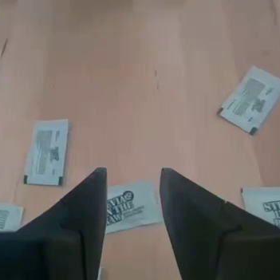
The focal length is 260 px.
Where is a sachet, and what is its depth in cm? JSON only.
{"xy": [127, 206], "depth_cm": 20.5}
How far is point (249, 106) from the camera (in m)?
0.227
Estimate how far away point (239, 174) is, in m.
0.205
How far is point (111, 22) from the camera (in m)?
0.287
